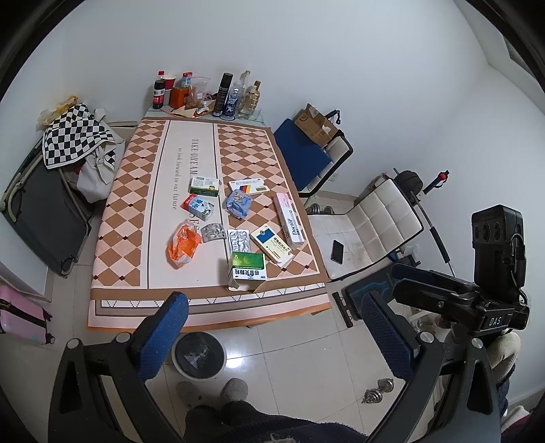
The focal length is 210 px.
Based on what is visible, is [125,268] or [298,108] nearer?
[125,268]

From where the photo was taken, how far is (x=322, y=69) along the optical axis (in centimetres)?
94.0

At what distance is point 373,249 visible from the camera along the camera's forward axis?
1.23 m

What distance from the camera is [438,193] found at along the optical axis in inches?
59.46

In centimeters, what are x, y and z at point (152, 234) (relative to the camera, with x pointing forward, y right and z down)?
(52.0, -34.2, 1.0)

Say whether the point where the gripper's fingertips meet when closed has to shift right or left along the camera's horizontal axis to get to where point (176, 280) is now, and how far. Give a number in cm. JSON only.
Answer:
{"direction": "left", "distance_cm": 24.7}

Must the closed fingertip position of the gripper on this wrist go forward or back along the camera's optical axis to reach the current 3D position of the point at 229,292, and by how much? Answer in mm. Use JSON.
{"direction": "forward", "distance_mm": 391}

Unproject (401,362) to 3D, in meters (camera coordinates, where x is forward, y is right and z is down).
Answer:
(0.063, 0.054, 0.055)

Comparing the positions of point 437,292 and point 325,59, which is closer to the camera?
point 437,292

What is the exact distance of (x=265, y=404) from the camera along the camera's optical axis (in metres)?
0.89

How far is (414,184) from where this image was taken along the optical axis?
60.52 inches

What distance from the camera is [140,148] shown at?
2.198 ft

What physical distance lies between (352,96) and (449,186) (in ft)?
4.11

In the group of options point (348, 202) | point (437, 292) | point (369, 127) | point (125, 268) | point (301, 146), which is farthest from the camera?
point (348, 202)

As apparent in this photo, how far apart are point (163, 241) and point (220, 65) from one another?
96.8 centimetres

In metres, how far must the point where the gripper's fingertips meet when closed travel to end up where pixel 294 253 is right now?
0.55

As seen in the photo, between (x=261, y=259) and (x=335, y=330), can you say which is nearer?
(x=261, y=259)

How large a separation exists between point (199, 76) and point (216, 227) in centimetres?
90.3

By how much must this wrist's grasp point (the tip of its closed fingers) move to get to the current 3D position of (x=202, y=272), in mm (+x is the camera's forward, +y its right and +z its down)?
(394, -189, 73)

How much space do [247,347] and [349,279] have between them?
1023 millimetres

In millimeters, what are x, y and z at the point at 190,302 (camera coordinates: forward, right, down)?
(468, -205, 177)

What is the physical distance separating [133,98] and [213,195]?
910mm

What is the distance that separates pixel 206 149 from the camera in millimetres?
797

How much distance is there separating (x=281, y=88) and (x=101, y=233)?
1.18 m

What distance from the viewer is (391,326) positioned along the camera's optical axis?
0.08 metres

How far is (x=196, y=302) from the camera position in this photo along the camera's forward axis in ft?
1.55

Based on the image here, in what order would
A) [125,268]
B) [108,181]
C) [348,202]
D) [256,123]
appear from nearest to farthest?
[125,268], [108,181], [256,123], [348,202]
